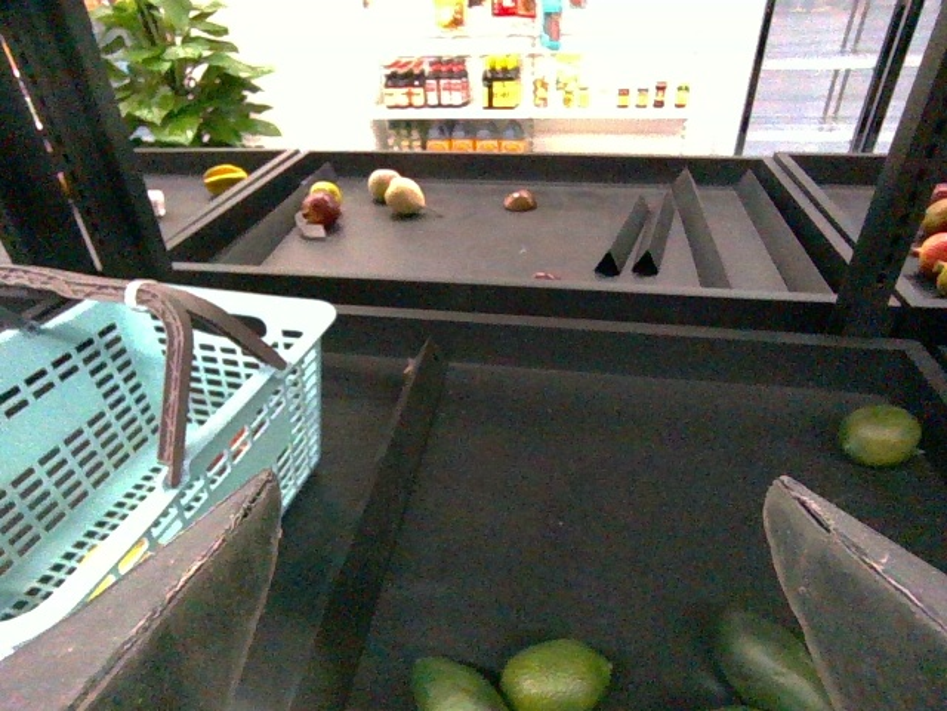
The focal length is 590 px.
Prompt: Hand frame: the lemon at (560, 674)'s up/down offset from the tool axis in inches? Answer in JSON. Positive means up.
Response: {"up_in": -13.6}

Prompt: What is the lateral distance, with direction, from the gripper tips to the lemon at (560, 674) in inches? Answer in JSON. Count left as positive.
Response: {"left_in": -2.2}

Prompt: What is the depth gap between the gripper fingertips and the lemon at (560, 674), along the approach direction only in inches? Answer in JSON.
Response: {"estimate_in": 7.2}

